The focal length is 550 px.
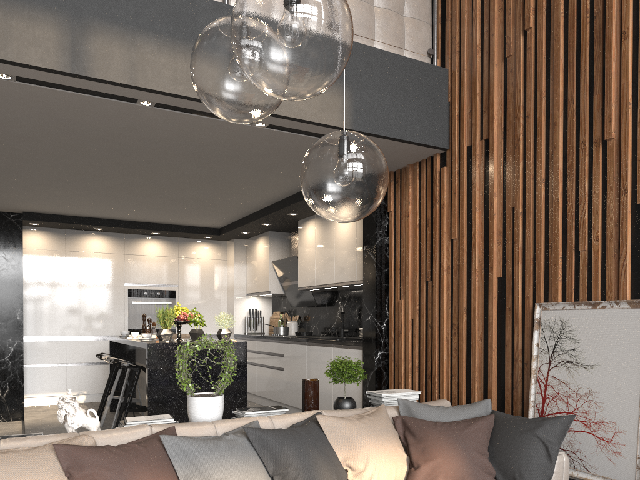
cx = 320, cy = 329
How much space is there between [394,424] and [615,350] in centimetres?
127

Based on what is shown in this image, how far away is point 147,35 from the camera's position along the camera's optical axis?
307 cm

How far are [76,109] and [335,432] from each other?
2521 mm

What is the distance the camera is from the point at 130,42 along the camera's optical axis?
303cm

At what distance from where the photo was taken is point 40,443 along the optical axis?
246cm

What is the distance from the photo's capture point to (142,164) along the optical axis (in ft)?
14.9

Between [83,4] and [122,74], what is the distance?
38 centimetres

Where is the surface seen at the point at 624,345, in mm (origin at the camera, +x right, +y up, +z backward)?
(1616, -86, -2908)

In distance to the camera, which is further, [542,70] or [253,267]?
[253,267]

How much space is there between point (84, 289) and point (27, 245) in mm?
855

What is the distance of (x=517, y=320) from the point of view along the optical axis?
356 centimetres

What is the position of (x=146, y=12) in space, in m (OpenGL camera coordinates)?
(-0.97, 1.78, -3.07)

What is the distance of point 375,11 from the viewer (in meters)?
3.90

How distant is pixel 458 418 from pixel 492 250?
1.22 metres

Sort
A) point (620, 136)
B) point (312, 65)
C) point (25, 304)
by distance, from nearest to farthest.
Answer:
point (312, 65) < point (620, 136) < point (25, 304)

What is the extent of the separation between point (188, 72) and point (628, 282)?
273 centimetres

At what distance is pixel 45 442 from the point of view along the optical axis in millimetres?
2474

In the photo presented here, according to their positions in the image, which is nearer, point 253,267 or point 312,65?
point 312,65

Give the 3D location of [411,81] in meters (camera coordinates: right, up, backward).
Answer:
(0.66, 1.79, -3.96)

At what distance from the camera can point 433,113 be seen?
407cm

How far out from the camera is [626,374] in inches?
114

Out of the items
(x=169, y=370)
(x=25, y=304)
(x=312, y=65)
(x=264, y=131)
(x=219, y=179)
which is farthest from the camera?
(x=25, y=304)
